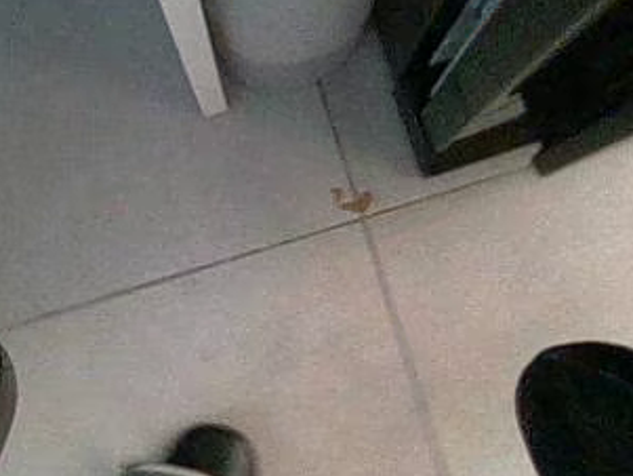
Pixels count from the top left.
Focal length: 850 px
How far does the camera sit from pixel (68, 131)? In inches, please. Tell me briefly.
23.7 inches, roughly.
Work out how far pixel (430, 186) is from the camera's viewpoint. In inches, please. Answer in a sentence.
That's 24.5 inches.
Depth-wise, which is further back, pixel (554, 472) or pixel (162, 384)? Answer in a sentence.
It would be pixel (162, 384).
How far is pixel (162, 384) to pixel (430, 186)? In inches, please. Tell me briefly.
Straight line: 9.4 inches.
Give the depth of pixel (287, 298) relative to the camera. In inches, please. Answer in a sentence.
I'd say 24.1 inches.
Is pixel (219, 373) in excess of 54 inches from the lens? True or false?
False.
